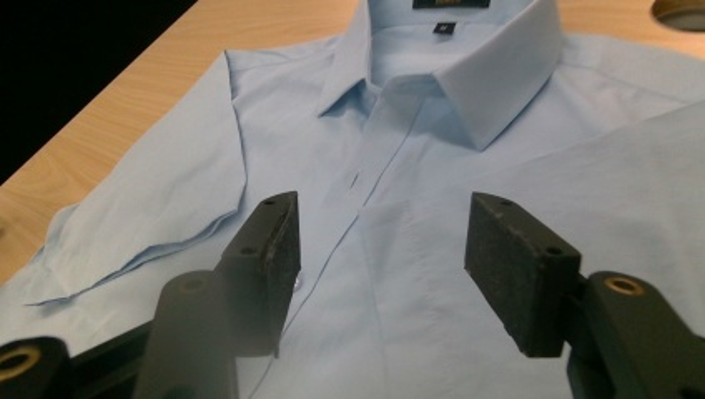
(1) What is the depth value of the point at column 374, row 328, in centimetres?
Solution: Its depth is about 16.4 centimetres.
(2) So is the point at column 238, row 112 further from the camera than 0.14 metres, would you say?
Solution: Yes
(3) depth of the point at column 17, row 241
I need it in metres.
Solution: 0.316 metres or so.
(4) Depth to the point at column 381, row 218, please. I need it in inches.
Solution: Roughly 7.6 inches from the viewpoint.
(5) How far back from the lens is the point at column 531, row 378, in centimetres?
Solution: Approximately 13.5 centimetres.
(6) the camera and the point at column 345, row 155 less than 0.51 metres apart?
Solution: Yes
